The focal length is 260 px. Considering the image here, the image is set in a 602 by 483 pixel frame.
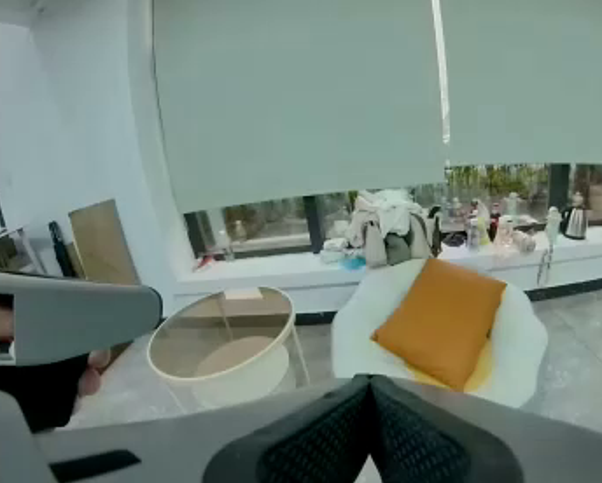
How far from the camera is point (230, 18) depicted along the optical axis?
134.7cm

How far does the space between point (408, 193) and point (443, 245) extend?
497mm

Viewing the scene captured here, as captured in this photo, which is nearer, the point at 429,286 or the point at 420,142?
the point at 429,286

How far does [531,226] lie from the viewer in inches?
52.62

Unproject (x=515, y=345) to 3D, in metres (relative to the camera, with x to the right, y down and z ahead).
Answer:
(0.784, 0.406, 0.742)

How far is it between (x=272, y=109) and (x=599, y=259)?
2297 mm

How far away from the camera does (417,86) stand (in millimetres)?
1220

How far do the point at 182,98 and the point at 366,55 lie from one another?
1.14m

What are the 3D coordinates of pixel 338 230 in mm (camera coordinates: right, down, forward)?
(257, -79, 1823)

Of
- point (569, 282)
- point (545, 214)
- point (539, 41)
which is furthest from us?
point (545, 214)

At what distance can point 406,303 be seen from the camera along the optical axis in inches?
41.75

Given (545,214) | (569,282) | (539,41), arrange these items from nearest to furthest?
(539,41), (569,282), (545,214)

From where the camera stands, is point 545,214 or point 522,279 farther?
point 545,214

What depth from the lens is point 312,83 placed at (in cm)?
136.1

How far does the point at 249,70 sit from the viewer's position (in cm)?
142.5

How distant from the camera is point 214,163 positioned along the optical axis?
5.465ft

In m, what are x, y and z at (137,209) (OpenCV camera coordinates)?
(-1.077, -0.207, 1.692)

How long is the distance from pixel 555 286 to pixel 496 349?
936mm

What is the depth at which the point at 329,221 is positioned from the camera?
180.7 cm

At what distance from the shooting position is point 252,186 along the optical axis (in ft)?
5.41

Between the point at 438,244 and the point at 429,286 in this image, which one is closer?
the point at 429,286

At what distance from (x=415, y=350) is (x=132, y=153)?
1.90 m

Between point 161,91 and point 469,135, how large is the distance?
193.2 centimetres
